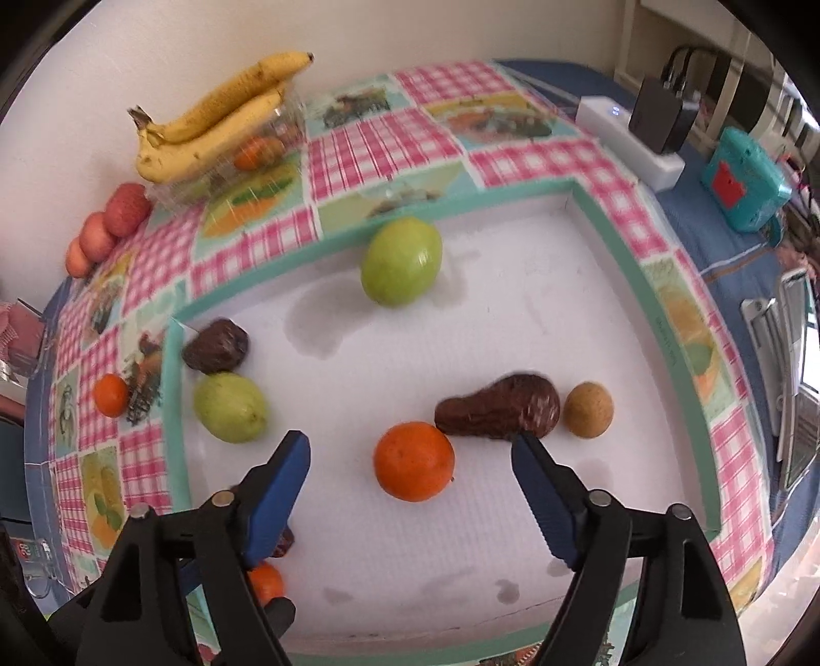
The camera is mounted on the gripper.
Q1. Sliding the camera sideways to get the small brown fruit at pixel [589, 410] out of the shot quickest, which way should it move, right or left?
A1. left

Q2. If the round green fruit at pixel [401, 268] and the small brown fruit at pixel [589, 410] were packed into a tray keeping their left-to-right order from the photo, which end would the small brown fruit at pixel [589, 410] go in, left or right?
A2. right

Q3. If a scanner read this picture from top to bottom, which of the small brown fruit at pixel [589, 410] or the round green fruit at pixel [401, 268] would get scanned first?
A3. the round green fruit

